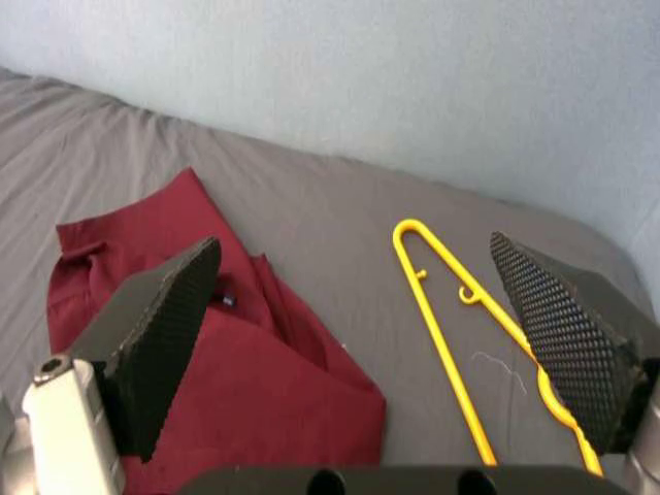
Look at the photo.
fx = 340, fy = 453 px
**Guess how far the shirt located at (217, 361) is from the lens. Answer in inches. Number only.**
13.6

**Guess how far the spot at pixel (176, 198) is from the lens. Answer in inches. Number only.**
19.9

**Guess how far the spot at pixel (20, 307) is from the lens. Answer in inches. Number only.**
17.4

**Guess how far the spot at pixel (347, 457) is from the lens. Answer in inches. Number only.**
11.7

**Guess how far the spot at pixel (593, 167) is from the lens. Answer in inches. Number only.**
17.7

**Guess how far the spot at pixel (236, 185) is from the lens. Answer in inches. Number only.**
21.1

